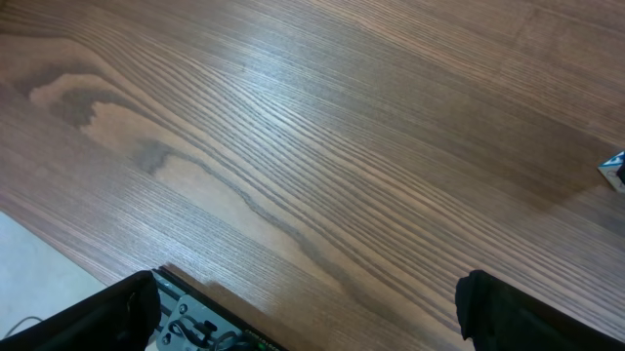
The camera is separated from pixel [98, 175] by 38.7 cm.
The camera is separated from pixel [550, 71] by 32.9 cm.
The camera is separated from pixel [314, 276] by 33.9 cm.
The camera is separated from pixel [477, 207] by 32.5 cm.
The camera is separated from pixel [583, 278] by 30.5 cm.
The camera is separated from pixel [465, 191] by 32.8 cm.
